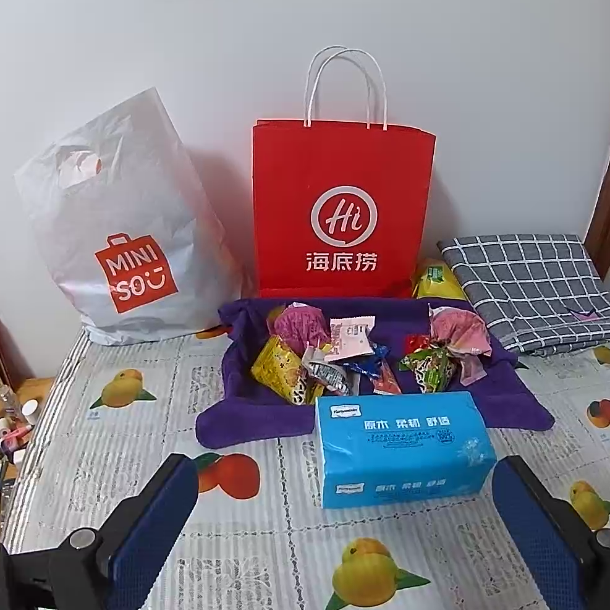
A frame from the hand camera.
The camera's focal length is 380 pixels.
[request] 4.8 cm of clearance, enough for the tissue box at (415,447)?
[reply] Nope
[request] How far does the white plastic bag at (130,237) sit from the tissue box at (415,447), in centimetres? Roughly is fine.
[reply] About 37 cm, straight-line.
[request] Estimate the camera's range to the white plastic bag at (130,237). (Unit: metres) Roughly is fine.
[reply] It's 0.37 m away.
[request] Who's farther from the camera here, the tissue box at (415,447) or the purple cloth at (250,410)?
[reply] The purple cloth is further.
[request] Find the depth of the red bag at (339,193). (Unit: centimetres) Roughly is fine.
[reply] About 43 cm from the camera.
